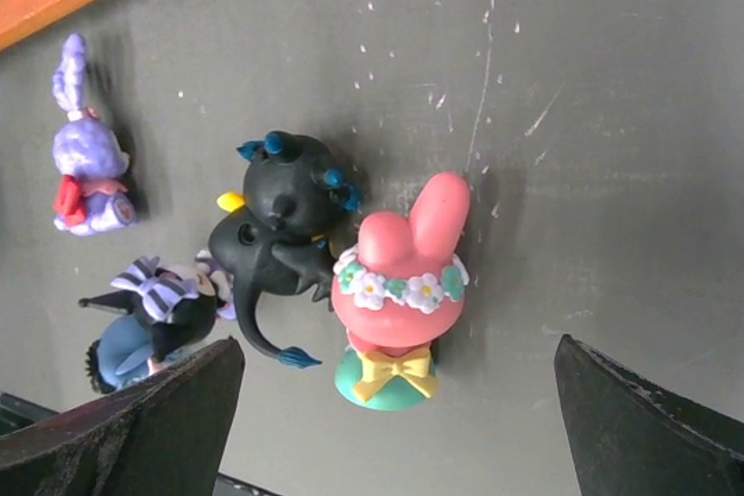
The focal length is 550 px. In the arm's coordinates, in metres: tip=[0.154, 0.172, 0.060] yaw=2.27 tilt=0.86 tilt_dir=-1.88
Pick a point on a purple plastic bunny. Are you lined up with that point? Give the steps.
Purple plastic bunny: at (94, 204)
Going straight down, the gripper lands at: (442, 328)
Error right in the image ≈ -0.183 m
Error up in the image ≈ 0.032 m
Image right, in the arm's axes = (cos(yaw), sin(yaw)) = (cos(2.27), sin(2.27)) = (-0.644, 0.765)
Image up, in the arm's axes = (-sin(yaw), cos(yaw)) = (-0.765, -0.644)
Move = error right × image right + error up × image up = -0.183 × (-0.644, 0.765) + 0.032 × (-0.765, -0.644) = (0.093, -0.161) m
Target = tip + move = (0.154, 0.172) + (0.093, -0.161) = (0.247, 0.011) m
Length of the move = √(0.093² + (-0.161)²) = 0.186 m
Lined up (within 0.02 m)? 0.186 ≥ 0.02, so no
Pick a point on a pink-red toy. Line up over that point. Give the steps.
Pink-red toy: at (401, 281)
Going straight down, the gripper lands at: (442, 328)
Error right in the image ≈ -0.009 m
Error up in the image ≈ 0.016 m
Image right, in the arm's axes = (cos(yaw), sin(yaw)) = (cos(2.27), sin(2.27)) = (-0.644, 0.765)
Image up, in the arm's axes = (-sin(yaw), cos(yaw)) = (-0.765, -0.644)
Move = error right × image right + error up × image up = -0.009 × (-0.644, 0.765) + 0.016 × (-0.765, -0.644) = (-0.006, -0.017) m
Target = tip + move = (0.154, 0.172) + (-0.006, -0.017) = (0.148, 0.155) m
Length of the move = √((-0.006)² + (-0.017)²) = 0.018 m
Lined up to begin with (within 0.02 m)? 0.018 < 0.02, so yes
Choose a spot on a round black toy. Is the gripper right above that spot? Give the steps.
Round black toy: at (270, 242)
Going straight down, the gripper lands at: (442, 328)
Error right in the image ≈ -0.067 m
Error up in the image ≈ 0.023 m
Image right, in the arm's axes = (cos(yaw), sin(yaw)) = (cos(2.27), sin(2.27)) = (-0.644, 0.765)
Image up, in the arm's axes = (-sin(yaw), cos(yaw)) = (-0.765, -0.644)
Move = error right × image right + error up × image up = -0.067 × (-0.644, 0.765) + 0.023 × (-0.765, -0.644) = (0.026, -0.066) m
Target = tip + move = (0.154, 0.172) + (0.026, -0.066) = (0.180, 0.106) m
Length of the move = √(0.026² + (-0.066)²) = 0.071 m
Lined up (within 0.02 m)? 0.071 ≥ 0.02, so no
